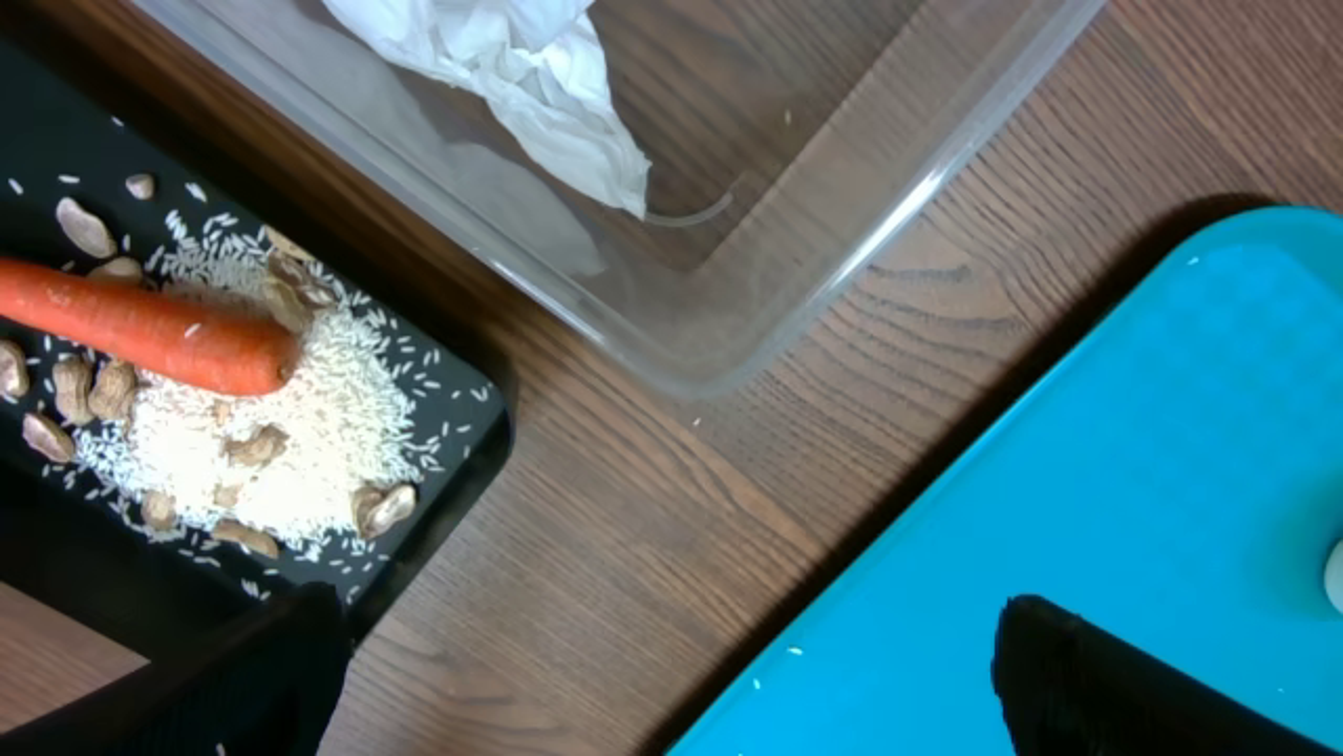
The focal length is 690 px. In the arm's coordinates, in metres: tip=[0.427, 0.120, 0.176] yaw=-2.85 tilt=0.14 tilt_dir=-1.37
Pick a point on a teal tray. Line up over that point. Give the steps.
Teal tray: pixel (1140, 500)
Where the gripper would land: (665, 323)
Error right in the image ~ 0.202 m
Error up in the image ~ -0.074 m
Image right, in the arm's axes = (cos(yaw), sin(yaw)) = (cos(-2.85), sin(-2.85)) = (-0.958, -0.287)
Image up, in the arm's axes = (-sin(yaw), cos(yaw)) = (0.287, -0.958)
Move = error right * image right + error up * image up = 0.202 * (-0.958, -0.287) + (-0.074) * (0.287, -0.958) = (-0.215, 0.013) m
Target = tip + move = (0.427, 0.120) + (-0.215, 0.013) = (0.212, 0.133) m
Distance to move = sqrt((-0.215)**2 + 0.013**2) = 0.215 m
Lined up before moving (within 0.02 m)? 0.215 >= 0.02, so no
